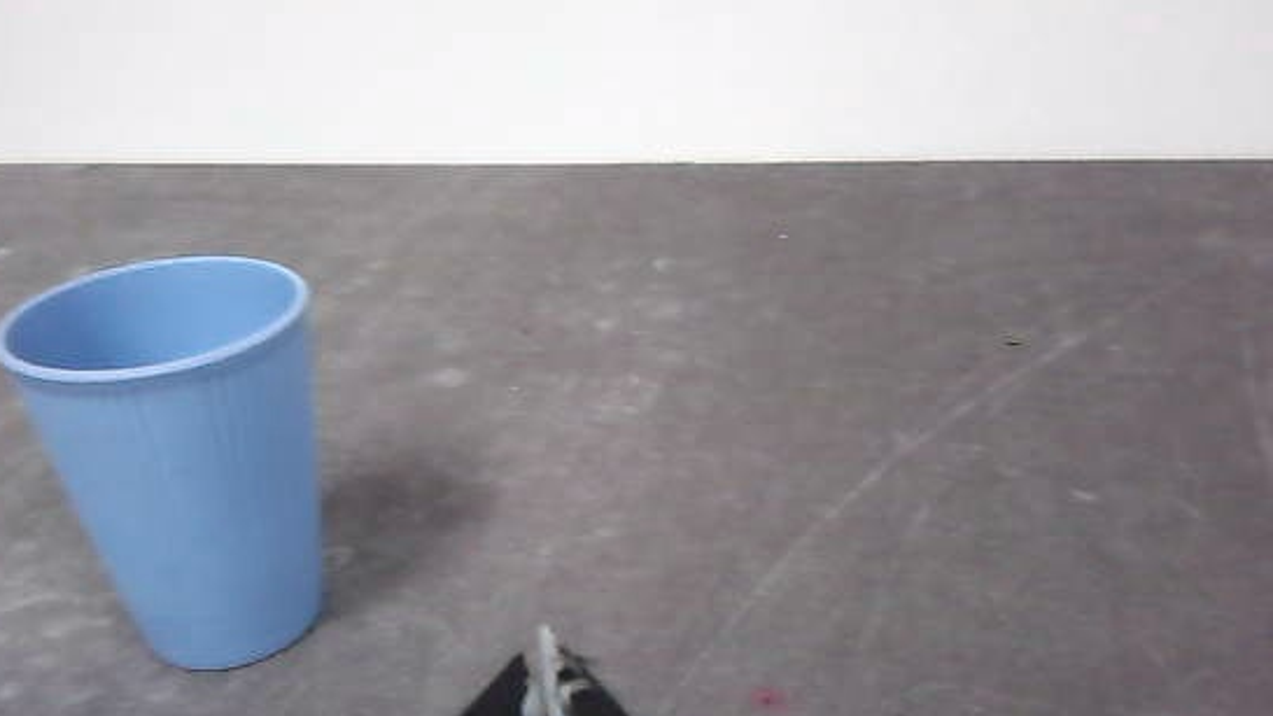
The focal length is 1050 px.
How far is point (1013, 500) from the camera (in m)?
0.373
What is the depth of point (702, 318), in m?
0.520
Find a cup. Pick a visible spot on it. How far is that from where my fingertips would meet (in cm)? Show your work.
Where the fingertips would meet: at (544, 680), depth ≈ 13.4 cm
Cup: at (183, 453), depth ≈ 26.0 cm
Forward = object depth - fingertip depth = 26.0 - 13.4 = 12.6 cm
Right of the fingertips ≈ -8.9 cm
Down from the fingertips ≈ -3.2 cm
Straight-line distance = √(forward² + right² + down²) = √(12.6² + (-8.9)² + (-3.2)²) = 15.8 cm
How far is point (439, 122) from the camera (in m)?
0.746
